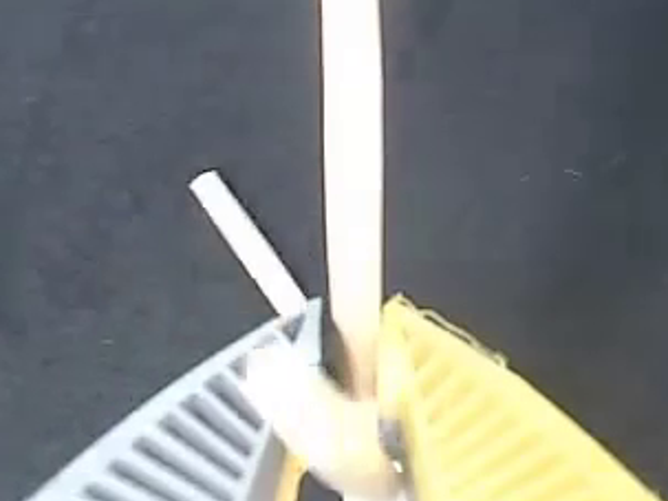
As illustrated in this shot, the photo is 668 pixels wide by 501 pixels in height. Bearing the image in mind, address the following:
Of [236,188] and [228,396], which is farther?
[236,188]

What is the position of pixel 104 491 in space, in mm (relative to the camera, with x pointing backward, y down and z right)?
(-98, 23, -22)

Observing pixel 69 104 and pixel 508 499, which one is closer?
pixel 508 499

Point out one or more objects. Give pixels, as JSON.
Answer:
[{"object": "chopstick", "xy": [347, 146]}]

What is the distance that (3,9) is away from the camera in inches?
7.93

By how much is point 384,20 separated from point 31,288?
0.10 metres

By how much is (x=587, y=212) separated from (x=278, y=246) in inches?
2.71

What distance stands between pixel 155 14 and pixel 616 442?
0.481 feet

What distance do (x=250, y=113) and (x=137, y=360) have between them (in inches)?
2.54

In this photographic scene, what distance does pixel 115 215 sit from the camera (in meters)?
0.22

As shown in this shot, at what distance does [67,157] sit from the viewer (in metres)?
0.21

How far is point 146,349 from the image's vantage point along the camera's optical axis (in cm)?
23.3

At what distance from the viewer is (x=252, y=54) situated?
205 millimetres

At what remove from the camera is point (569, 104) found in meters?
0.21

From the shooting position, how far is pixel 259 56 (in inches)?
8.07

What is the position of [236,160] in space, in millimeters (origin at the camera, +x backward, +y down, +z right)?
(-214, -19, -21)

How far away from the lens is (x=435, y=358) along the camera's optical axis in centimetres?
12.1
